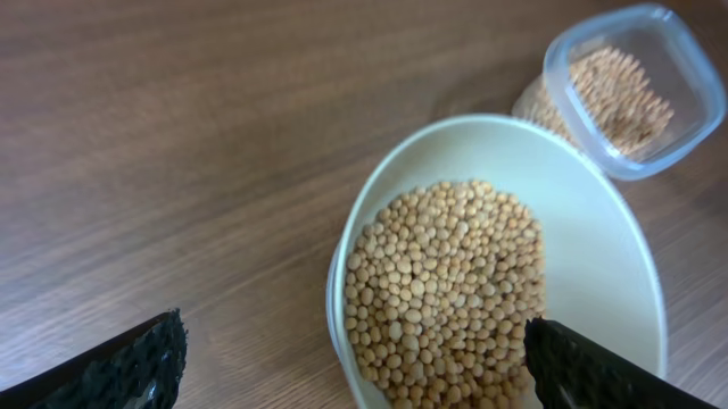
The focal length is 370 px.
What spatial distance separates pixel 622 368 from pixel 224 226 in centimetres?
21.1

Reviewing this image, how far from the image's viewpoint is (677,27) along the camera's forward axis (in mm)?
300

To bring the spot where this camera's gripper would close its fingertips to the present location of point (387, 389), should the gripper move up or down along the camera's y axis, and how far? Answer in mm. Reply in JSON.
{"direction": "down", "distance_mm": 59}

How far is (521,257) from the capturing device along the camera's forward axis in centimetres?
22.2

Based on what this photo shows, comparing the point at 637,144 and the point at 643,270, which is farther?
the point at 637,144

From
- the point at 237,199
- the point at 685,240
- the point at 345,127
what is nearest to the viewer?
the point at 237,199

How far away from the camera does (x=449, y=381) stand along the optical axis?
0.189m

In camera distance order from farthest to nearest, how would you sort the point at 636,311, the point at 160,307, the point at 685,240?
1. the point at 685,240
2. the point at 160,307
3. the point at 636,311

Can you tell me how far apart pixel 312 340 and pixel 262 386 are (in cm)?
3.8

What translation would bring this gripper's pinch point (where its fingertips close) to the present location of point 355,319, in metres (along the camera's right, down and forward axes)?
(-0.004, 0.025, 0.093)

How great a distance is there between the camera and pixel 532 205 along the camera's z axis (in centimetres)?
22.0

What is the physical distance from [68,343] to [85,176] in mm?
92

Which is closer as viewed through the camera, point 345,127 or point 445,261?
point 445,261

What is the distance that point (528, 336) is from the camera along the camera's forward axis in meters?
0.101

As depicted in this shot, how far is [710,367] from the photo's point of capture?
319 mm

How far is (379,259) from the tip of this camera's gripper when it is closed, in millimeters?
106

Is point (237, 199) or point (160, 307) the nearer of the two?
point (160, 307)

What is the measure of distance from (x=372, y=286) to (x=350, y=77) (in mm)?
167

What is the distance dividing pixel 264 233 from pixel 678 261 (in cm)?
37.4

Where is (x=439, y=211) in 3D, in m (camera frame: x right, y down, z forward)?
(0.043, 0.004, 0.213)

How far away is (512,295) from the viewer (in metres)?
0.212

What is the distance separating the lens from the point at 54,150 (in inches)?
8.33

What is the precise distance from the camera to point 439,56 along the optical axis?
31.6cm

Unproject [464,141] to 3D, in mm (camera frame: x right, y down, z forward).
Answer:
(51, -33, 188)

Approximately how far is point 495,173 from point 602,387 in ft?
0.515

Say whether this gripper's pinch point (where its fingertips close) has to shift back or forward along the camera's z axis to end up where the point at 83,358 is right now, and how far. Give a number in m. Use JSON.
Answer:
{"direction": "back", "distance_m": 0.028}

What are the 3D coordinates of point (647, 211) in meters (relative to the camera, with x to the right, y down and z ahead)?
(0.268, 0.006, 0.345)
